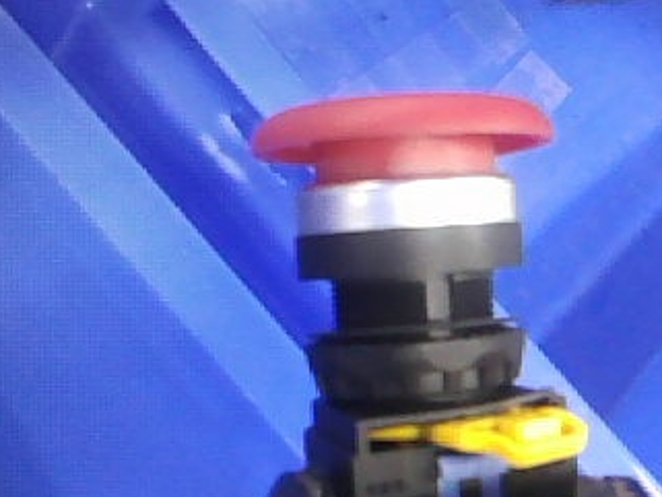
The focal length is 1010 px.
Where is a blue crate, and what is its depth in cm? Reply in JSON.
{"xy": [40, 279], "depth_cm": 22.3}
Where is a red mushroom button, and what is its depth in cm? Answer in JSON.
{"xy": [403, 126], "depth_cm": 11.0}
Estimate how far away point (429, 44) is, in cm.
50.1
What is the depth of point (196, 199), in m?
0.247
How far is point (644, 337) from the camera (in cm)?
50.8
